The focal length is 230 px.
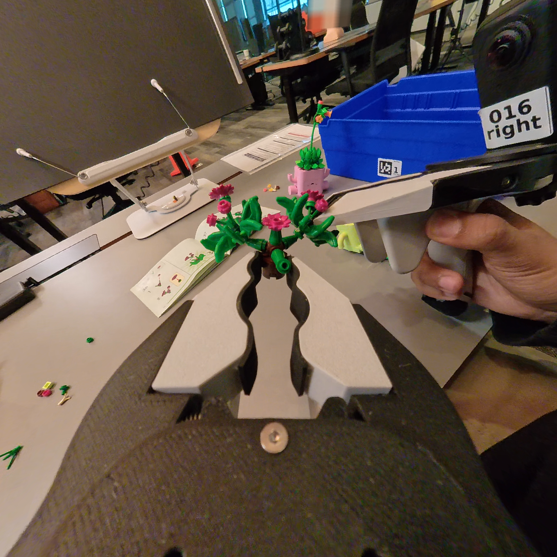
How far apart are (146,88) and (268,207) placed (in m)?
0.279

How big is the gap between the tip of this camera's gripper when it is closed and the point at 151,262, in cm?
35.4

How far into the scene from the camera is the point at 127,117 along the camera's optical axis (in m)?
0.394

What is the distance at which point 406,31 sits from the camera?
173.1cm

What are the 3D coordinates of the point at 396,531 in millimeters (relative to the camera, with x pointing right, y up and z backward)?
(20, -42, -39)

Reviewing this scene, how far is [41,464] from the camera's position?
224 mm

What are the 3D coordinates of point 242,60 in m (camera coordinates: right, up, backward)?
(-0.607, 3.722, -3.990)

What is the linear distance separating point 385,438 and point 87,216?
3.516 metres

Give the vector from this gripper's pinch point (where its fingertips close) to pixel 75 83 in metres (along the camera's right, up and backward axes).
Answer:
(-0.317, 0.290, -0.213)

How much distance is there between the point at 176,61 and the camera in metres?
0.394

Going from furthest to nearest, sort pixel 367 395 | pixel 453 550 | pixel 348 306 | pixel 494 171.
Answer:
pixel 494 171
pixel 348 306
pixel 367 395
pixel 453 550

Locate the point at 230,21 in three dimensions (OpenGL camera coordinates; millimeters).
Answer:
(-833, 4465, -4053)

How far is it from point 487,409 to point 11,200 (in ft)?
2.180

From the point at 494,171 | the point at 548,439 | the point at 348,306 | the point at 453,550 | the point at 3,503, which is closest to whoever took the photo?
the point at 453,550

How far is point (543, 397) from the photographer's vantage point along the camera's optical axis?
174 mm

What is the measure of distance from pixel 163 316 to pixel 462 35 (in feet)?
17.543

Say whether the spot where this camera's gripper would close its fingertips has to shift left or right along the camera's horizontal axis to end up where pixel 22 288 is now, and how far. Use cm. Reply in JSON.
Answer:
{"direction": "left", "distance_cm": 46.7}

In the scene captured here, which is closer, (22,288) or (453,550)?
(453,550)

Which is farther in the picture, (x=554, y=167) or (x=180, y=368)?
(x=554, y=167)

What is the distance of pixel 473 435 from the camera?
6.68 inches

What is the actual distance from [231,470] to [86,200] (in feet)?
13.463

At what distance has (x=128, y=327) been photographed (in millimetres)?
323

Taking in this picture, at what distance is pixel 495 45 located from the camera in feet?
0.472

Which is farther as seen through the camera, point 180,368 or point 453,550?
point 180,368

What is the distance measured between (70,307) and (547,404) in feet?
1.918

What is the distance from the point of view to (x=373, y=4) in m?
4.853

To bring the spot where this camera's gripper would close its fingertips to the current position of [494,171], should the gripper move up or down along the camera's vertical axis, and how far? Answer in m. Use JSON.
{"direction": "up", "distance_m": 0.040}
